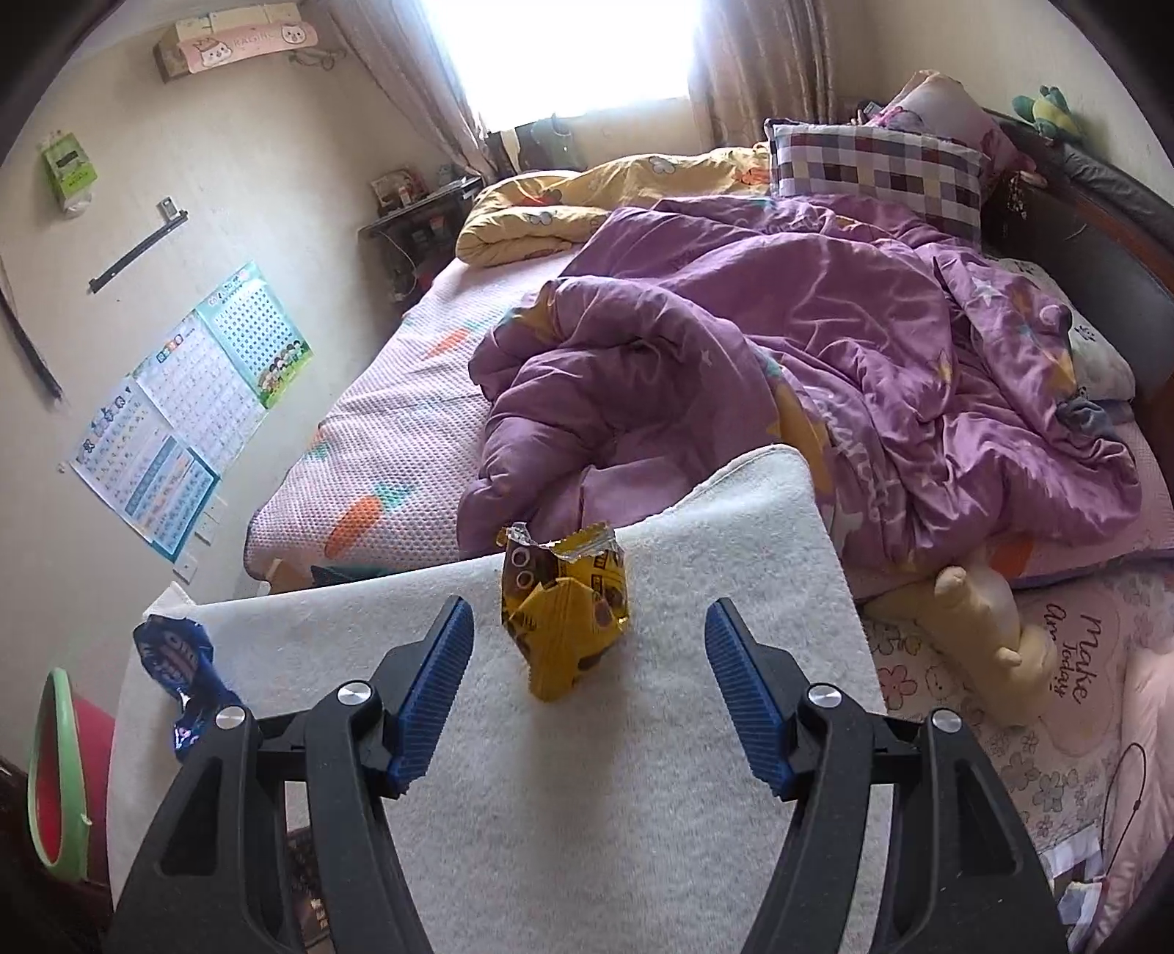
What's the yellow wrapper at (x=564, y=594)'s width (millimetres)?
roughly 41 millimetres
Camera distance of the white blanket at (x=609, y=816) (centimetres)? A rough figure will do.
It's 12 centimetres away.
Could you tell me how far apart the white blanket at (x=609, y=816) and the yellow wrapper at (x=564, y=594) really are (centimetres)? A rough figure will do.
The distance is about 7 centimetres.
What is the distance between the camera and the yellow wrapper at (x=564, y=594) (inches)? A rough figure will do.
Looks like 5 inches.
